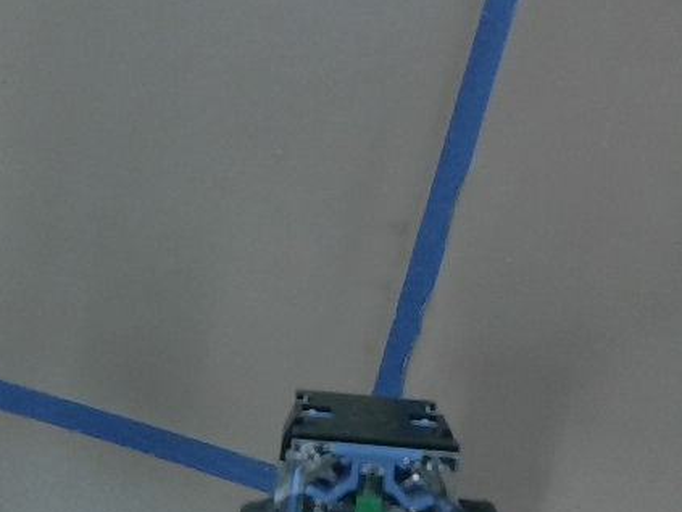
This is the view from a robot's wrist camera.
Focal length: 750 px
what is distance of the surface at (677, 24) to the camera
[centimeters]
23.8 centimeters or so.

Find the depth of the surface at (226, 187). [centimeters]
25.0 centimeters from the camera.

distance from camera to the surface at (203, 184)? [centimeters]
The surface at (203, 184) sits about 25.0 centimeters away.

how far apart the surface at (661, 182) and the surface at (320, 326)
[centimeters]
About 11.6 centimeters, straight-line.

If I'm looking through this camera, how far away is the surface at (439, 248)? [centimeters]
I'd say 24.3 centimeters.

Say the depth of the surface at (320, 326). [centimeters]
Estimated at 24.6 centimeters.

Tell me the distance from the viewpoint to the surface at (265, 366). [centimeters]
Approximately 24.7 centimeters.

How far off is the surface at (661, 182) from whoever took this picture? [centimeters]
I'd say 23.8 centimeters.

